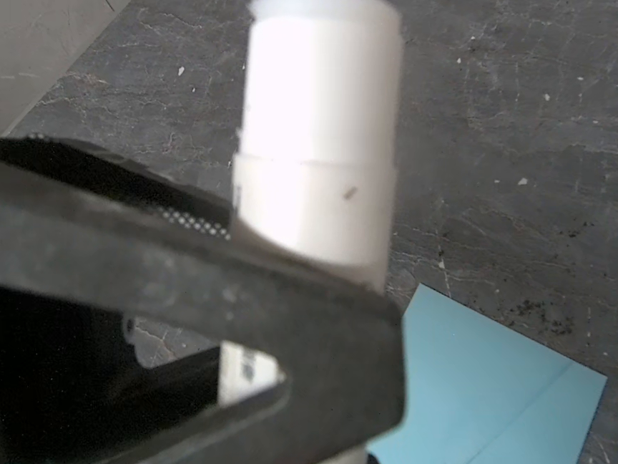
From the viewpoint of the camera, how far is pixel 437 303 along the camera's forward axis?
0.313 m

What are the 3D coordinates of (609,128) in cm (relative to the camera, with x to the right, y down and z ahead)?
(20.3, -6.7, 33.1)

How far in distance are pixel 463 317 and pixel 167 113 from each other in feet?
1.041

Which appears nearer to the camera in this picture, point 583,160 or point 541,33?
point 583,160

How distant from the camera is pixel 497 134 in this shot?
35.2 centimetres

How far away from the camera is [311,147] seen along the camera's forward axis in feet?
0.212

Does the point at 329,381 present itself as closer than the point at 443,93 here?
Yes

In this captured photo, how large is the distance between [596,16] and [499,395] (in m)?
0.282

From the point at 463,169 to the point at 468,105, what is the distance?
5.4cm

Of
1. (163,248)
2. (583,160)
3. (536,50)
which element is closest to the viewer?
(163,248)

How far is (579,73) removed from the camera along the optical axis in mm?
354

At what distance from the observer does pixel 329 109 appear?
0.211 ft

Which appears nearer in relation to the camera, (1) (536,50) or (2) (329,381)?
(2) (329,381)

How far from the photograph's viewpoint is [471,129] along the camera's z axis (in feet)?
1.177

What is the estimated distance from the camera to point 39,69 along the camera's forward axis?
58.8 cm

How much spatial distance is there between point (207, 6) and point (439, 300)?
38.9 cm

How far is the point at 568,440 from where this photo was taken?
0.875 feet

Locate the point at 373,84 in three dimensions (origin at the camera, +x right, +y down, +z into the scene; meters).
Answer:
(0.009, -0.019, 0.066)

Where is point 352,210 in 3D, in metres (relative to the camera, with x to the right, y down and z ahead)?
(0.006, -0.003, 0.066)

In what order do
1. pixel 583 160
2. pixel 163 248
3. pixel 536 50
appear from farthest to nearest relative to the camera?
pixel 536 50
pixel 583 160
pixel 163 248

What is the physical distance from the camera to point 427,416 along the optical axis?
0.945 feet

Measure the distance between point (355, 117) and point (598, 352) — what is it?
27.6 cm

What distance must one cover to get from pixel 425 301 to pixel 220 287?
0.272 meters
